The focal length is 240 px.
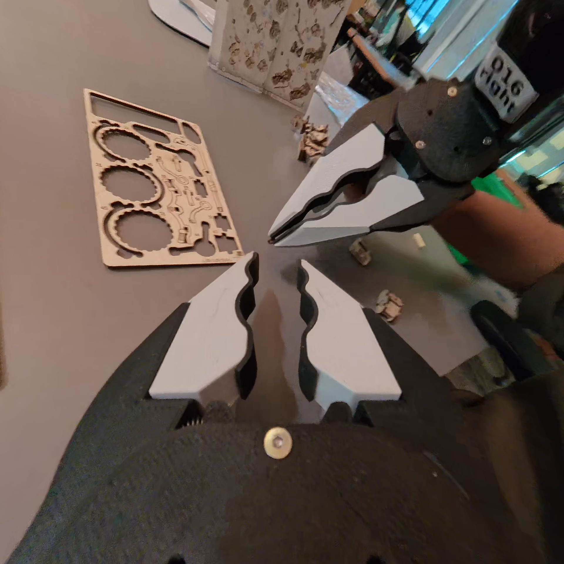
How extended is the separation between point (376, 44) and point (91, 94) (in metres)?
4.330

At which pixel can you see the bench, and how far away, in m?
(45,183), 0.141 m

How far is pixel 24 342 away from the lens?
0.342 feet

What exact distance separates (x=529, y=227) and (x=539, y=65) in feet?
0.692

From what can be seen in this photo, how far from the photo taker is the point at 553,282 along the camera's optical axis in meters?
0.259

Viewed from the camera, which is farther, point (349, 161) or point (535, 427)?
point (535, 427)

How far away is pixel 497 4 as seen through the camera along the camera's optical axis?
171.43 inches

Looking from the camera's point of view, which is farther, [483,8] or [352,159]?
[483,8]

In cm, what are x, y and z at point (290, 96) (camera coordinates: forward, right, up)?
(38.9, 1.4, 30.5)

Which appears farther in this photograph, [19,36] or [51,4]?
[51,4]

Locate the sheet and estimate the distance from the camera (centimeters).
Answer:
[152, 183], 18.0 centimeters

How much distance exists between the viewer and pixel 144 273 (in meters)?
0.145

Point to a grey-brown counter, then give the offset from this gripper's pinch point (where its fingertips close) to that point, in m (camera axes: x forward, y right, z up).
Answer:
(45, 152), offset (-0.002, -0.150, 0.068)

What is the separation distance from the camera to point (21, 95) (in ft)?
0.529

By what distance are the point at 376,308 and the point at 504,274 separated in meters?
0.180

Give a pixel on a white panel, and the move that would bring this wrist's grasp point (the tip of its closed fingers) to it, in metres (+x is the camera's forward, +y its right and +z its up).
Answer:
(274,45), offset (0.178, -0.010, 0.316)

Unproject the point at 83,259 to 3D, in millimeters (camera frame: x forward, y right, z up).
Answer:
(132, -111, 13)

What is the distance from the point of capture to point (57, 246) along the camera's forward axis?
5.06 inches

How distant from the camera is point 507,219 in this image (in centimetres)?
25.3

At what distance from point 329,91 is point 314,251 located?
1.791ft

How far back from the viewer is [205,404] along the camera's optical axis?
6.3 cm
